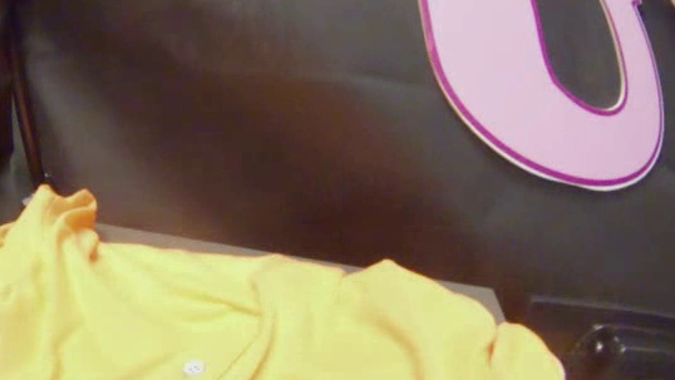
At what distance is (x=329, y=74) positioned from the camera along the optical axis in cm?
32.2

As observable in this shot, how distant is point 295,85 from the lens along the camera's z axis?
0.326 m

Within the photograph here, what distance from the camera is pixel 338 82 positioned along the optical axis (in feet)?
1.060

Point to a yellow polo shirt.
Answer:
(162, 354)

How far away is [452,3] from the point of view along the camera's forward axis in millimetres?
299

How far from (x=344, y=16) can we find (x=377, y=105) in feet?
0.280

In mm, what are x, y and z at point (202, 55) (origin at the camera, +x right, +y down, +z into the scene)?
(-102, -134, 321)

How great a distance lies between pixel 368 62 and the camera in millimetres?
317

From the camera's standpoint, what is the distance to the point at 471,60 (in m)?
0.310

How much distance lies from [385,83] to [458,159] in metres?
0.088

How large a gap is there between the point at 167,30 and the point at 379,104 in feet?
0.622

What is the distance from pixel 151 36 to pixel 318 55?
0.478ft

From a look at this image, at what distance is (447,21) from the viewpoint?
30.4 centimetres

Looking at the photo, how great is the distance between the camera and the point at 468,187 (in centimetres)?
33.8

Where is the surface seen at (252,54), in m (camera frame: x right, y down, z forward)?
(-0.059, -0.128, 0.319)
